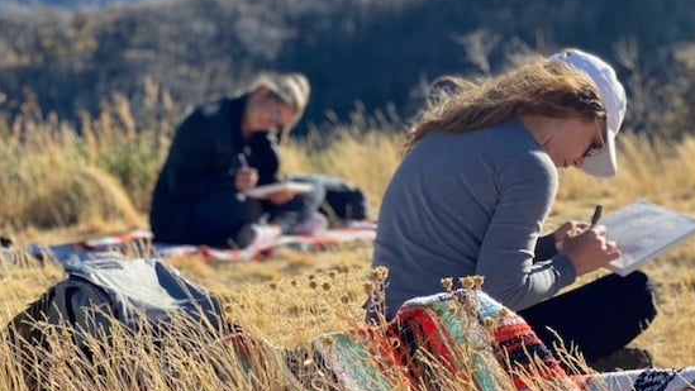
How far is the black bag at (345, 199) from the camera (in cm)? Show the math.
Endpoints: (323, 202), (369, 202)
Actual span ~ 26.8 cm
Apparent span = 369 - 323 = 46 px
Focal length ~ 990 px
Distance = focal length * actual span / apparent span = 990 * 26.8 / 46 = 576.8 cm
